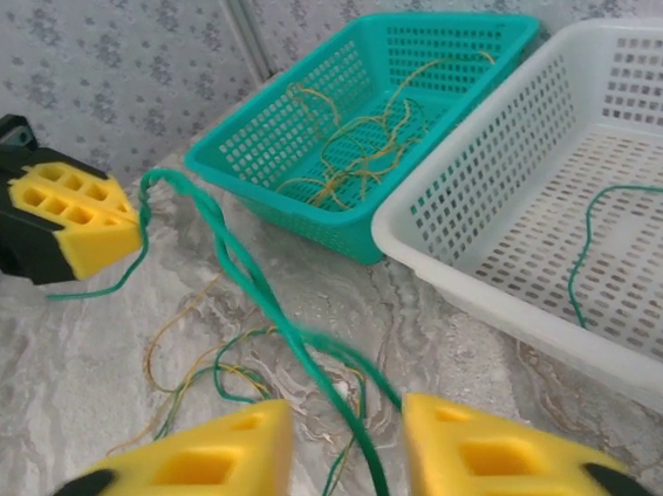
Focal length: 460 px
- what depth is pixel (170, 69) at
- 0.779 m
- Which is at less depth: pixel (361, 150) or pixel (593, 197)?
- Pixel (593, 197)
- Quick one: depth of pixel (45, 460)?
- 0.420 m
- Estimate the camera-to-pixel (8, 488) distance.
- 0.412 m
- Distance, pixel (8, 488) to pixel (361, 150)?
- 0.503 m
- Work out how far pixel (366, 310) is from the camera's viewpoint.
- 0.422 m
